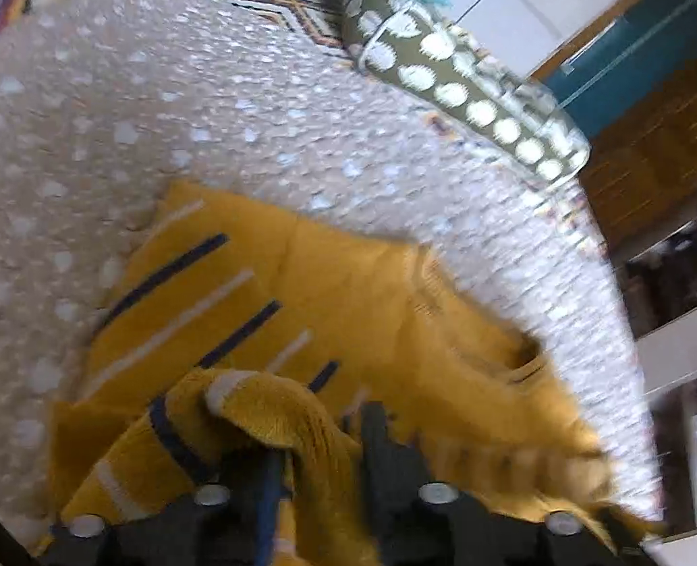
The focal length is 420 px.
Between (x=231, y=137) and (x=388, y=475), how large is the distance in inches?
9.20

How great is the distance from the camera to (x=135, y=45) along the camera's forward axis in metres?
0.245

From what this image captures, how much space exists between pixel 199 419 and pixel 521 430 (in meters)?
0.226

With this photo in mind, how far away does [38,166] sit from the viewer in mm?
163

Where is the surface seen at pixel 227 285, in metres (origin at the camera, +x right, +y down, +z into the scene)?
(-0.056, 0.001, 0.187)

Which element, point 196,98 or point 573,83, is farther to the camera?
point 573,83

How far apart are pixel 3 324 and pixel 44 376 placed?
0.029 metres

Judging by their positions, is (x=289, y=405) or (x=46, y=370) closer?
(x=289, y=405)

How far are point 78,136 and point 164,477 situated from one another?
189mm

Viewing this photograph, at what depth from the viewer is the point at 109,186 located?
184 millimetres

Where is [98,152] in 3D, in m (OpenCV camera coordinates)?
(-0.134, -0.074, 0.189)

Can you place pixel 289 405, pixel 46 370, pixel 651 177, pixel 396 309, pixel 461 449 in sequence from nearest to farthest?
1. pixel 289 405
2. pixel 46 370
3. pixel 461 449
4. pixel 396 309
5. pixel 651 177

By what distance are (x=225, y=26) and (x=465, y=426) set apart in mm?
381

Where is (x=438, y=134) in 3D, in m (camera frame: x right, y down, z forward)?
(0.105, -0.171, 0.452)

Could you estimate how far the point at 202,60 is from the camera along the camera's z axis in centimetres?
27.7

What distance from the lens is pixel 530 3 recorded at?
4.865ft

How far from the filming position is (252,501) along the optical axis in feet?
0.258

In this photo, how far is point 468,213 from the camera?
0.389 meters

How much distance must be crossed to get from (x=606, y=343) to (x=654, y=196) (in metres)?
2.334

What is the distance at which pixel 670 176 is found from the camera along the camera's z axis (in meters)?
1.990

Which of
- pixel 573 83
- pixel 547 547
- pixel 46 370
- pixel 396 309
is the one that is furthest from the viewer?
pixel 573 83

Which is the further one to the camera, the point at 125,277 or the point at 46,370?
the point at 125,277

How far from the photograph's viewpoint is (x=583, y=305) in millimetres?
483
